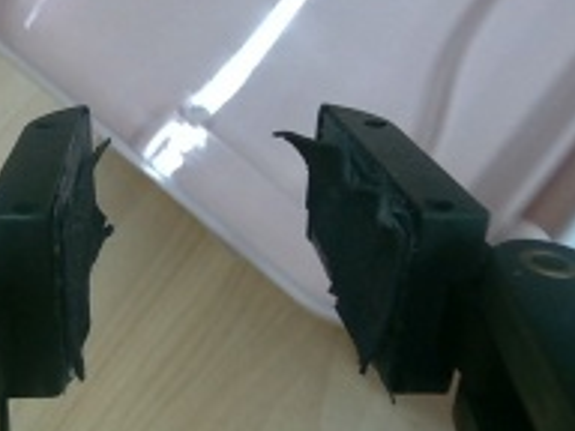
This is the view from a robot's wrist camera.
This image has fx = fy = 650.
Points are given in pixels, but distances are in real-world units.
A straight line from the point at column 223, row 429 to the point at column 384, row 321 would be 19 cm long.
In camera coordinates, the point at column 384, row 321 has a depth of 9 cm.
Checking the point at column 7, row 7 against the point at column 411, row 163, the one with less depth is the point at column 411, row 163.
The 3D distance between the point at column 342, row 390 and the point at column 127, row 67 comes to 16 cm.
